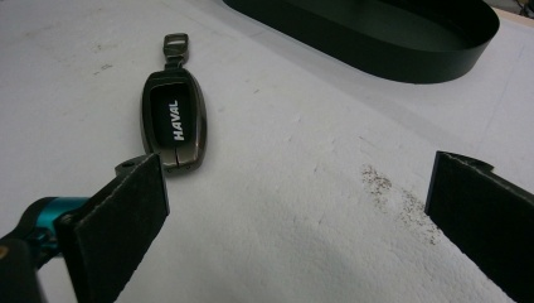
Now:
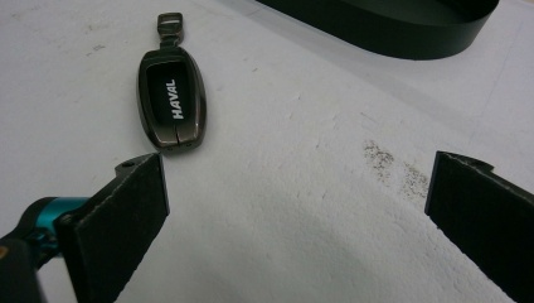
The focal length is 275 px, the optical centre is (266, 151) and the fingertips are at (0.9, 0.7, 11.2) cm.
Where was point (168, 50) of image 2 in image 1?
[172, 71]
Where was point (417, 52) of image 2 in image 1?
[417, 76]
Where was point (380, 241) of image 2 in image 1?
[376, 270]
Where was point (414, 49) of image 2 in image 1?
[415, 73]
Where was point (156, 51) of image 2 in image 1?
[161, 72]
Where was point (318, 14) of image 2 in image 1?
[319, 37]
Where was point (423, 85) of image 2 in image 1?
[423, 109]
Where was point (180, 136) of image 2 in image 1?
[180, 158]
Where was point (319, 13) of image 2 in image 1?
[320, 36]
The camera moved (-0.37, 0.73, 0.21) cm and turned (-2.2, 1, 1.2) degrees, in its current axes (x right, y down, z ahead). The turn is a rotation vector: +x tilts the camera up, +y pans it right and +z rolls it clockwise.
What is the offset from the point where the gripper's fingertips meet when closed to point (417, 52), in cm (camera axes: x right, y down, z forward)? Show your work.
Match in image 1: (417, 76)
Lens distortion: small
Corrected for the turn = (417, 76) rotated by (2.2, -1, -1.2) degrees = (411, 62)
Parallax in y = 62 - 52 = 10 px
Pixels from centre = 62 - 151 = -89 px
Depth = (focal length * move down - pixels from centre * move ahead) / parallax = (275 * 0.73 - (-89) * 0.21) / 10 = (200.75 - (-18.69)) / 10 = 219.44 / 10 = 21.9 cm
Right of the camera = (x - centre x) * depth / focal length = (417 - 266) * 21.9 / 275 = 12.0 cm
Down from the camera = (y - centre y) * depth / focal length = (52 - 151) * 21.9 / 275 = -7.9 cm
From the fingertips = (right, down, depth) - fingertips = (12.0, -7.9, 21.9) - (0.9, 0.7, 11.2) = (11.1, -8.6, 10.7) cm
Is that point where the fingertips would close? no
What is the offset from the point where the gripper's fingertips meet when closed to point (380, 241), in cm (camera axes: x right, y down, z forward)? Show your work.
Match in image 1: (376, 270)
Lens distortion: small
Corrected for the turn = (376, 270) rotated by (2.2, -1, -1.2) degrees = (371, 255)
Parallax in y = 255 - 241 = 14 px
Pixels from centre = 255 - 151 = 104 px
Depth = (focal length * move down - pixels from centre * move ahead) / parallax = (275 * 0.73 - 104 * 0.21) / 14 = (200.75 - 21.84) / 14 = 178.91 / 14 = 12.8 cm
Right of the camera = (x - centre x) * depth / focal length = (380 - 266) * 12.8 / 275 = 5.3 cm
Down from the camera = (y - centre y) * depth / focal length = (241 - 151) * 12.8 / 275 = 4.2 cm
From the fingertips = (right, down, depth) - fingertips = (5.3, 4.2, 12.8) - (0.9, 0.7, 11.2) = (4.4, 3.5, 1.6) cm
Is that point where the fingertips would close? no
